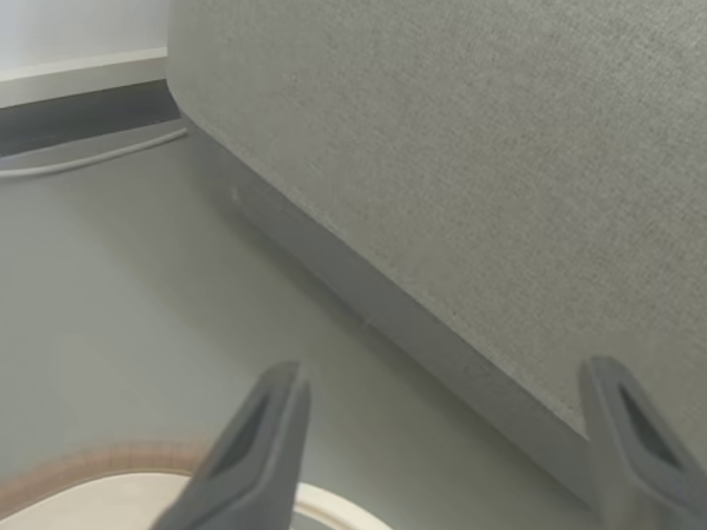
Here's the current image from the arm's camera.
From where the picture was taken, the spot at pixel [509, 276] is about 36 centimeters away.
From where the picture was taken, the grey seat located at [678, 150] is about 28 centimeters away.
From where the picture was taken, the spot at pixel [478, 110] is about 35 centimeters away.
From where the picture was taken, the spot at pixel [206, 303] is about 55 centimeters away.
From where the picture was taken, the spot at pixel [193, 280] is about 57 centimeters away.
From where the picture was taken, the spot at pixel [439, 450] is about 49 centimeters away.
